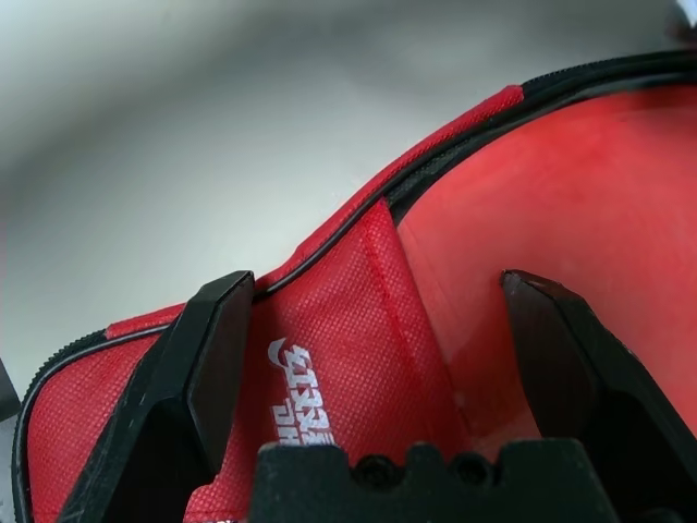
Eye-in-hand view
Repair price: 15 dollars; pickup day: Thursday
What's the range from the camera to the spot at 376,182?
5.1 inches

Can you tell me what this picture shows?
A close-up of a red fabric item with black edging and white printed characters, lying on a pale grey surface with black gripper fingers in front of it.

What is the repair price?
The repair price is 15 dollars.

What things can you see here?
I can see a red case-like fabric item with black trim, white lettering, black gripper fingers and a light grey surface.

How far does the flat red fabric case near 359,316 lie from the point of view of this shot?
4.9 inches

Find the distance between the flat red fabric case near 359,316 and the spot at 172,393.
2.4 inches

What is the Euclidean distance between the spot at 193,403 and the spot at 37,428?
3.5 inches

